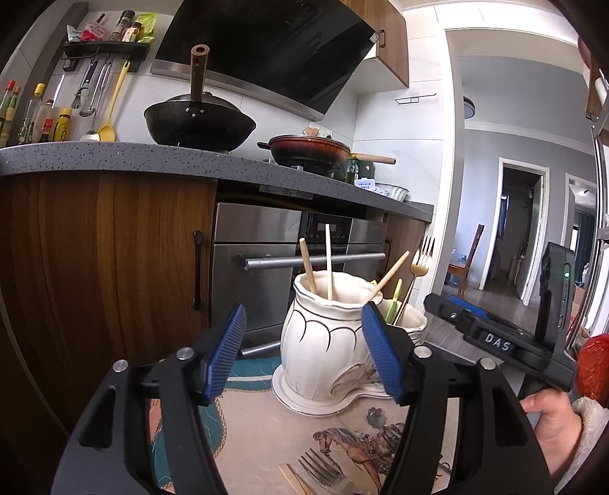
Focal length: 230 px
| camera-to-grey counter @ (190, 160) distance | 31.9 centimeters. |
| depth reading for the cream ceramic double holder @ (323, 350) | 18.6 centimeters. |
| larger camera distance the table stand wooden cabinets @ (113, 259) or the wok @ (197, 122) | The wok. |
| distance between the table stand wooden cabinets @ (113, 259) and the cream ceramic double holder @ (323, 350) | 35.0 centimeters. |
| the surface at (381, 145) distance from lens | 123.7 centimeters. |
